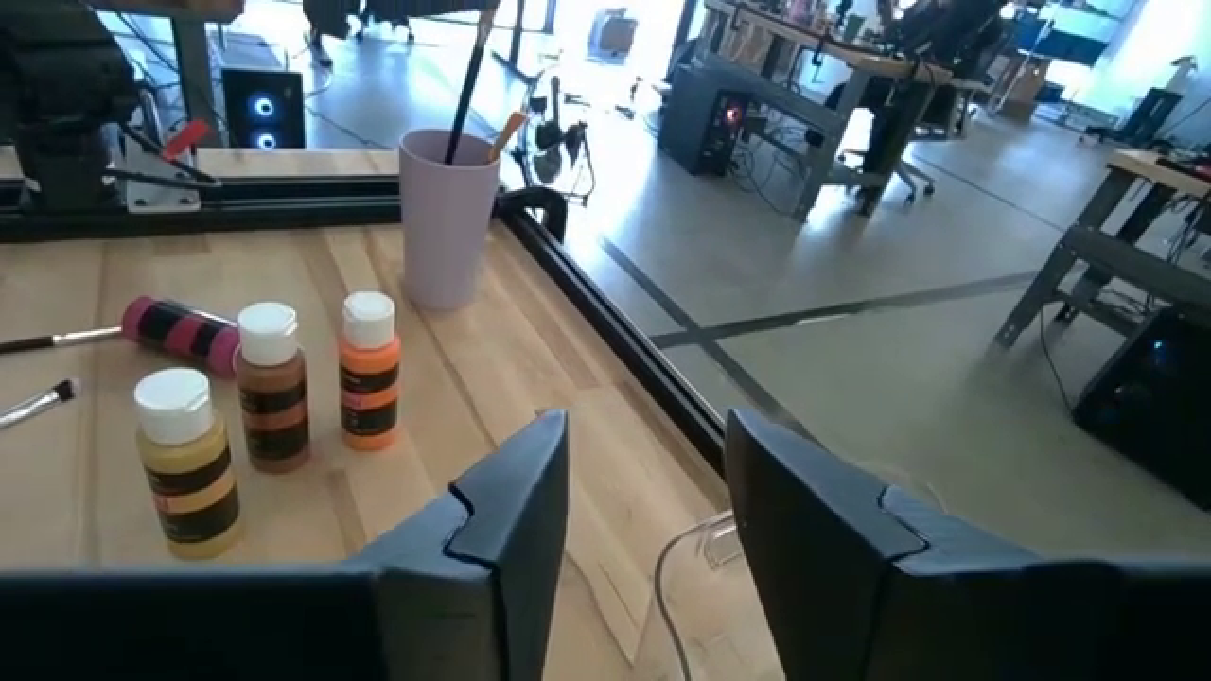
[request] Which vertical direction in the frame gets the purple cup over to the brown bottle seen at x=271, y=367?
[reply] Down.
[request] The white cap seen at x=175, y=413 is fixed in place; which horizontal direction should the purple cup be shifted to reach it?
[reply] Left.
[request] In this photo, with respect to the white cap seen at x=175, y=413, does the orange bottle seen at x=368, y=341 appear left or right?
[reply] Right.
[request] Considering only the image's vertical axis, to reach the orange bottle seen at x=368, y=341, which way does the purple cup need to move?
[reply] Down.
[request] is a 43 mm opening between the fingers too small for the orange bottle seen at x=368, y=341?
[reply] No.
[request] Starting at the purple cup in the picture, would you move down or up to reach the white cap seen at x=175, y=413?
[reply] Down.
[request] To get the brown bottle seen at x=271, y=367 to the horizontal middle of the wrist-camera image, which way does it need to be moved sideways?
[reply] Right.
